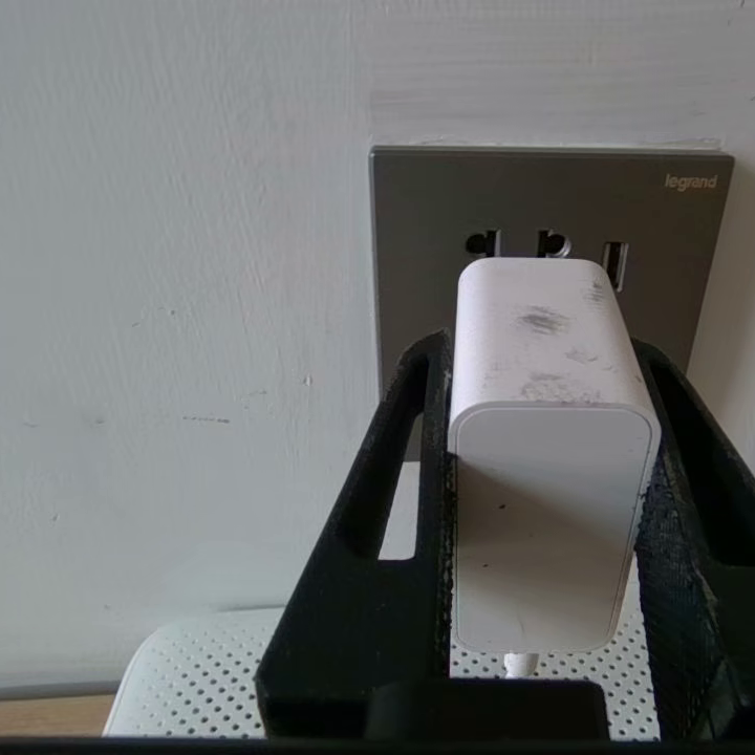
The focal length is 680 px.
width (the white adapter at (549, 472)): 3 centimetres
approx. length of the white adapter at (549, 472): 7 centimetres
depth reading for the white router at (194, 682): 21 centimetres
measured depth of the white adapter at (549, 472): 10 centimetres
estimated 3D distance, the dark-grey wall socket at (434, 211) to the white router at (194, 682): 17 centimetres
